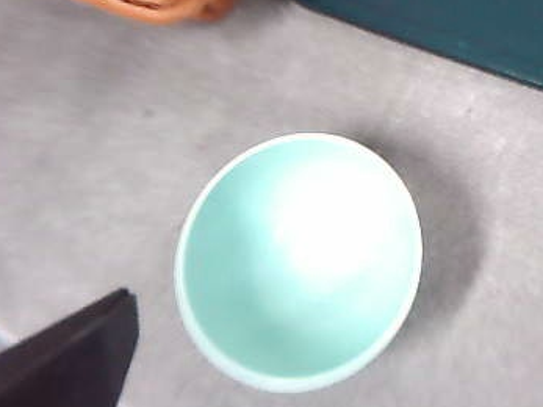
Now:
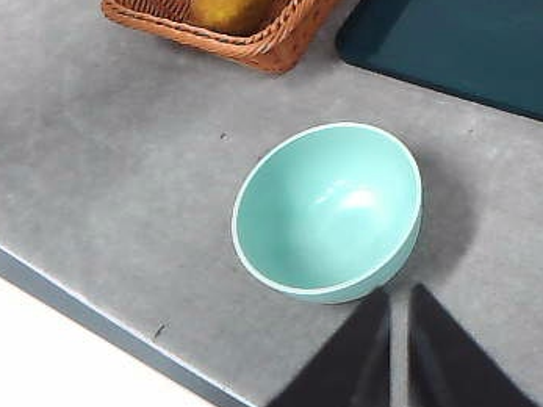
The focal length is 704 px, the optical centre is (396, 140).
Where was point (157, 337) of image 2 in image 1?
hidden
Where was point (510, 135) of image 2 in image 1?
[521, 117]
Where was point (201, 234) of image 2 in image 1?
[140, 254]
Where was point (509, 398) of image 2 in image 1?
on the gripper
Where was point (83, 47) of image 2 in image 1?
out of view
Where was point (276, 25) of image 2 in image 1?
out of view
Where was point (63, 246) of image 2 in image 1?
out of view
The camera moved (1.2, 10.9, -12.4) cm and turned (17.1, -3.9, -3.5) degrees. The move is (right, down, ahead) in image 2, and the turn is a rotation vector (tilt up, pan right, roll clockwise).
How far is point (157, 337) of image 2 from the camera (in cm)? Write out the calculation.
Same point in image 1: hidden, so can't triangulate
Depth ≈ 46.5 cm
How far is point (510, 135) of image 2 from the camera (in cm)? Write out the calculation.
Same point in image 1: (521, 117)
Lens distortion: small
Without the rotation = (521, 117) rotated by (-17.1, 3.9, 3.5) degrees = (572, 343)
Parallax in y = 343 - 135 = 208 px
Pixels from centre = 343 - 140 = 203 px
Depth = (focal length * move down - pixels from centre * move ahead) / parallax = (704 * 10.9 - 203 * (-12.4)) / 208 = (7673.6 - (-2517.2)) / 208 = 10190.8 / 208 = 49.0 cm
